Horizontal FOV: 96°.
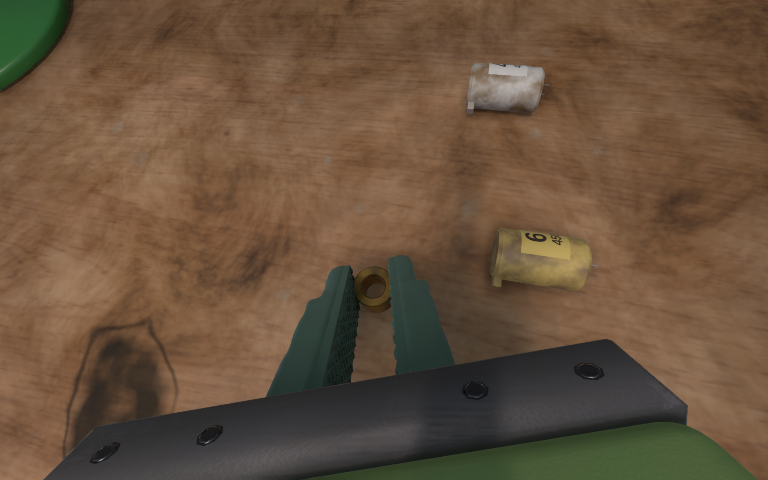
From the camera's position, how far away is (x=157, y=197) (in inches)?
10.78

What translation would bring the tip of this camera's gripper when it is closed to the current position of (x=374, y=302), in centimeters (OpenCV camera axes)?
(0.1, 0.9, -1.1)

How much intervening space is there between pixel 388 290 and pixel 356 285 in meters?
0.017

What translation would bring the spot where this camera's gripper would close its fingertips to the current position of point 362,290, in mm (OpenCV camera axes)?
(-6, 4, -7)

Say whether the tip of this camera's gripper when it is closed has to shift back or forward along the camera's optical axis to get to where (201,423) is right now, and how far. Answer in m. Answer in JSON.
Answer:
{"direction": "back", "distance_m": 0.115}

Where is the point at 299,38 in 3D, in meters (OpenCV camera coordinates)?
(-0.078, -0.186, 0.323)

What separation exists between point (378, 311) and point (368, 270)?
2.3cm

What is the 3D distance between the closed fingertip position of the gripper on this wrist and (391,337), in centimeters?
5.1

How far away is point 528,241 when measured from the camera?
199 millimetres

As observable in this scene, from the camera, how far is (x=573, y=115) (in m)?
0.262

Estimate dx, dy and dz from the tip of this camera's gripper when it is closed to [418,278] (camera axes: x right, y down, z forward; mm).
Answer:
(28, 3, 44)

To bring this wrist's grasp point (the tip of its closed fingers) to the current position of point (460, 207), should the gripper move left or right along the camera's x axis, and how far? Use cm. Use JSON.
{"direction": "right", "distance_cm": 5.9}

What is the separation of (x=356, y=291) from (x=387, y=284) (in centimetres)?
1.6

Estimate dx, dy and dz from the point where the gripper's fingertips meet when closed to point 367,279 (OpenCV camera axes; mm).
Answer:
(-3, -1, -2)

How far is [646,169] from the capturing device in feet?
0.787

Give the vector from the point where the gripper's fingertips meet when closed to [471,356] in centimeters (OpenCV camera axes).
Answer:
(5.7, 4.7, 2.3)

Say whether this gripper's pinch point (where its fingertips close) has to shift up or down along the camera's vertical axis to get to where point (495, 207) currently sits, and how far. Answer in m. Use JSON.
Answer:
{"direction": "up", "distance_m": 0.044}

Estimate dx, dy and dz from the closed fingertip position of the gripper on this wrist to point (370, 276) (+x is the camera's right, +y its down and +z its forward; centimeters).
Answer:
(-0.2, -0.3, -0.3)

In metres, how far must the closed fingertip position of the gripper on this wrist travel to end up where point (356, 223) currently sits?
0.073

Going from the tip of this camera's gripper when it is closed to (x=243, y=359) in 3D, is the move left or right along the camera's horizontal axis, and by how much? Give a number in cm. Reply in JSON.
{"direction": "left", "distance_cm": 8.3}
